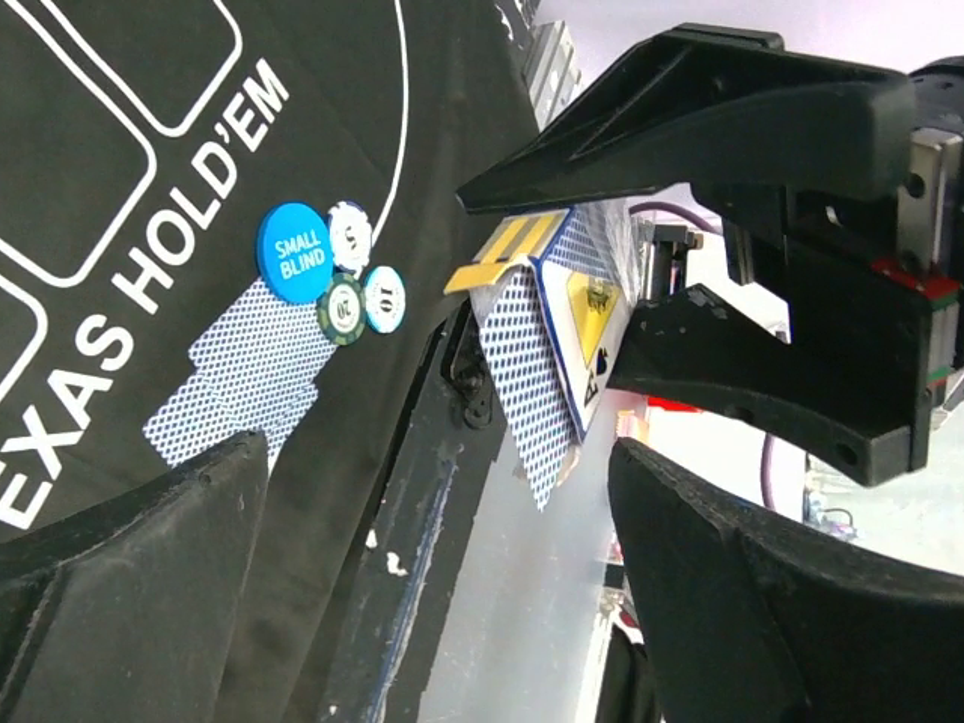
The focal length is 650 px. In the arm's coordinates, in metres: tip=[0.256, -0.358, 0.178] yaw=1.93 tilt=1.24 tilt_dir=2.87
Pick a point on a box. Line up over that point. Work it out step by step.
Box: at (555, 347)
Where the gripper would land: (51, 413)
Offset right in the picture ~ 0.043 m
Offset up in the picture ~ 0.022 m
Picture right, in the arm's axes = (cos(yaw), sin(yaw)) = (cos(1.93), sin(1.93)) = (-0.352, 0.936)
Picture up, in the arm's axes = (-sin(yaw), cos(yaw)) = (-0.936, -0.352)
Move = offset right * picture right + offset up * picture up = 0.043 * (-0.352, 0.936) + 0.022 * (-0.936, -0.352) = (-0.036, 0.033) m
New position = tip + move = (0.256, -0.358) + (-0.036, 0.033) = (0.220, -0.325) m
Length of the move = sqrt((-0.036)**2 + 0.033**2) = 0.049 m
Lined up already (within 0.02 m)? 0.049 >= 0.02, so no
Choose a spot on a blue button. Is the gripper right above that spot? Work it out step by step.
Blue button: at (298, 252)
Where the gripper would land: (51, 413)
Offset right in the picture ~ 0.118 m
Offset up in the picture ~ 0.073 m
Picture right, in the arm's axes = (cos(yaw), sin(yaw)) = (cos(1.93), sin(1.93)) = (-0.352, 0.936)
Picture up, in the arm's axes = (-sin(yaw), cos(yaw)) = (-0.936, -0.352)
Move = offset right * picture right + offset up * picture up = 0.118 * (-0.352, 0.936) + 0.073 * (-0.936, -0.352) = (-0.110, 0.085) m
New position = tip + move = (0.256, -0.358) + (-0.110, 0.085) = (0.146, -0.273) m
Length of the move = sqrt((-0.110)**2 + 0.085**2) = 0.139 m
Lined up (within 0.02 m)? 0.139 >= 0.02, so no
